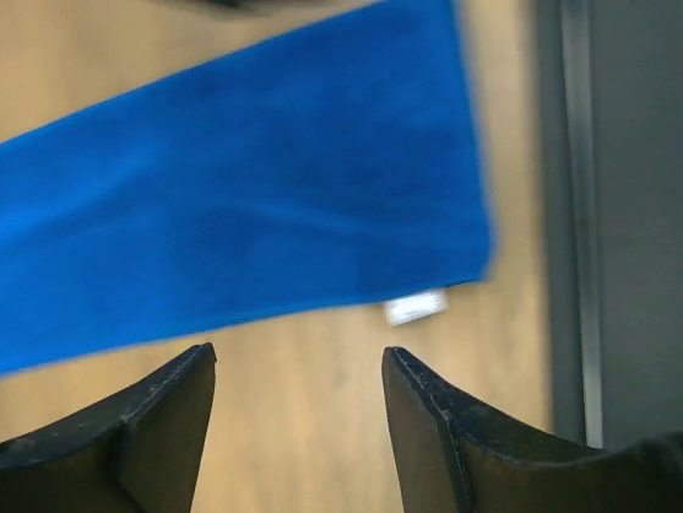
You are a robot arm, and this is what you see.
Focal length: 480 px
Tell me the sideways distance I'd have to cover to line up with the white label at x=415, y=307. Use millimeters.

Probably 57 mm right.

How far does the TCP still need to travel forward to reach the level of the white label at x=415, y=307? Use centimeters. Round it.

It's 7 cm.

